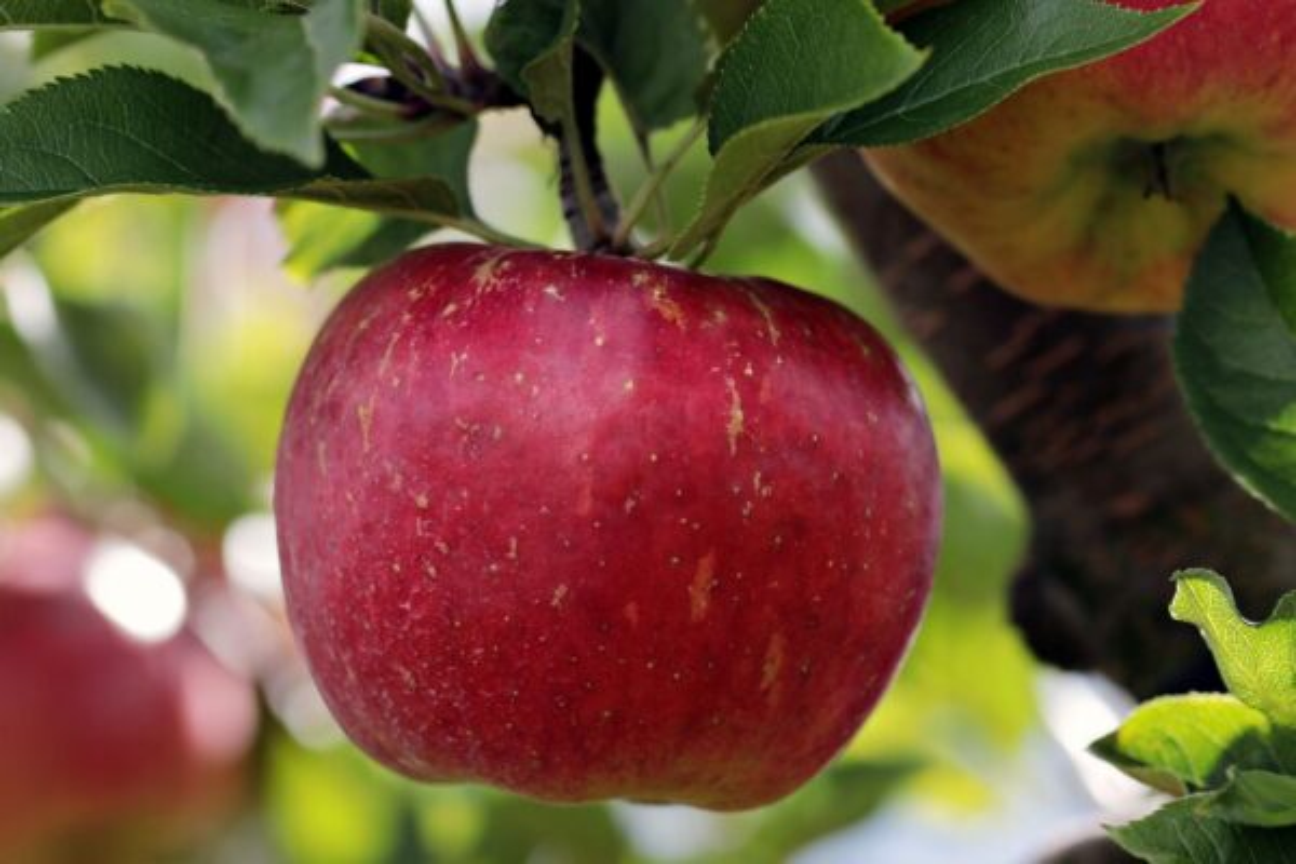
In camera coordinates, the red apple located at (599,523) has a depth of 14.0 in.
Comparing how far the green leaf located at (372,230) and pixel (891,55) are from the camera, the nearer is pixel (891,55).
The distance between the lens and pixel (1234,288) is 15.6 in.
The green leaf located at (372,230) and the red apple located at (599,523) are 4.0 in apart.
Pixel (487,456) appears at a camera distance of 14.1 in.
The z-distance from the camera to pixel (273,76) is 12.2 in.
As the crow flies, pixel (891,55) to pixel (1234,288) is 3.3 in.
